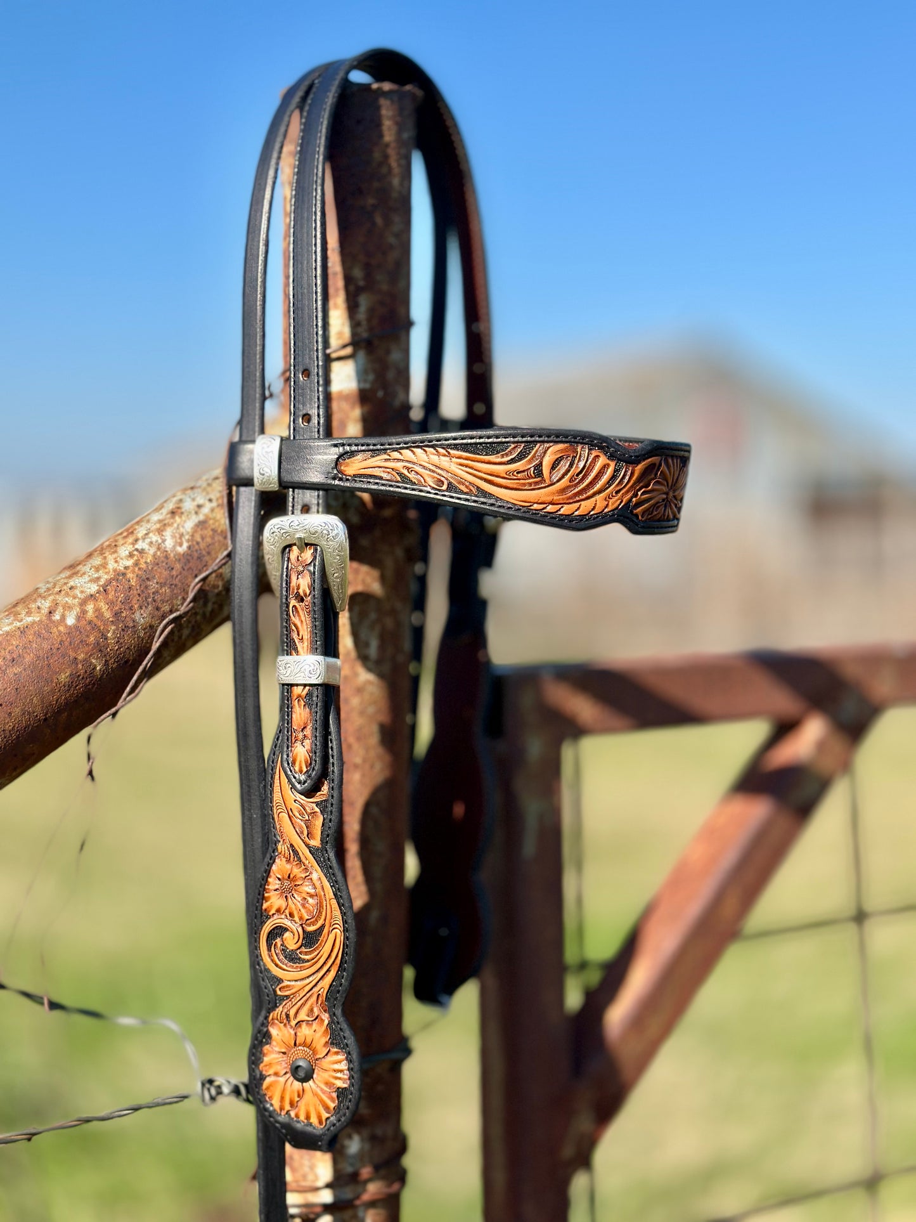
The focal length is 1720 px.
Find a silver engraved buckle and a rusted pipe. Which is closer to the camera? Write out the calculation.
Silver engraved buckle: at (304, 536), depth ≈ 86.3 cm
Rusted pipe: at (698, 918), depth ≈ 119.0 cm
Comparison: 86.3 < 119.0
Closer: silver engraved buckle
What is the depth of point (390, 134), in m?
0.983
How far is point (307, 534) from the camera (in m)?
0.863
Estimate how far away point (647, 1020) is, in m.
1.162
